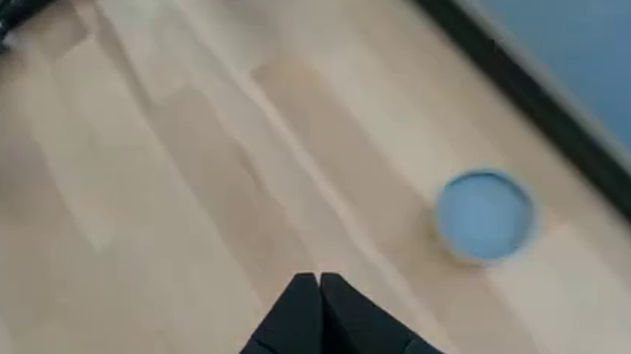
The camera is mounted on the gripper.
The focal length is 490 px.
What distance is the surface at column 134, row 246 from the camera at?
Answer: around 38.5 cm
I want to know how far the surface at column 464, row 104 is from the camera.
Answer: around 39.9 cm
Compute the depth of the surface at column 19, row 139 in camera coordinates.
Answer: around 42.9 cm
Between the surface at column 619, row 216 and the surface at column 233, row 31, which is nearer the lens?
Answer: the surface at column 619, row 216
The surface at column 136, row 336 — depth?
Answer: around 36.2 cm
